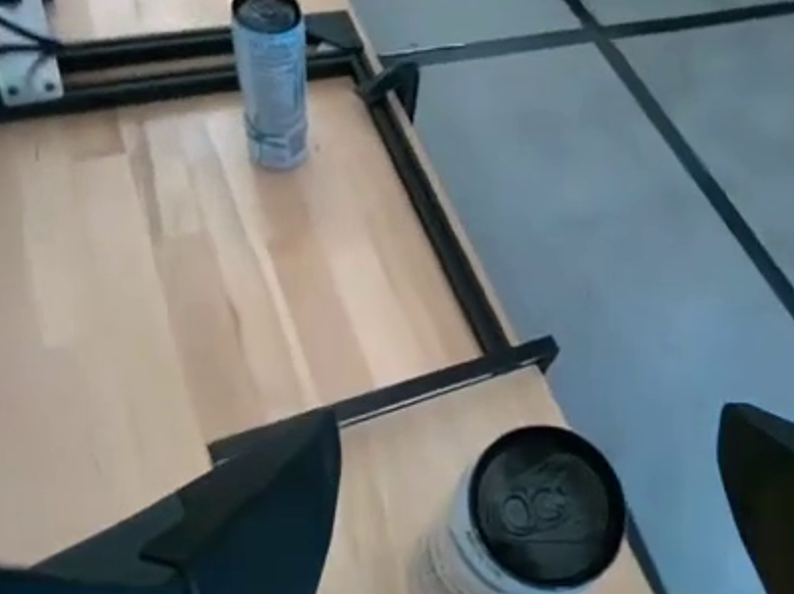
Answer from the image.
The white can @ [525, 519] lies roughly 110 mm from the fingertips.
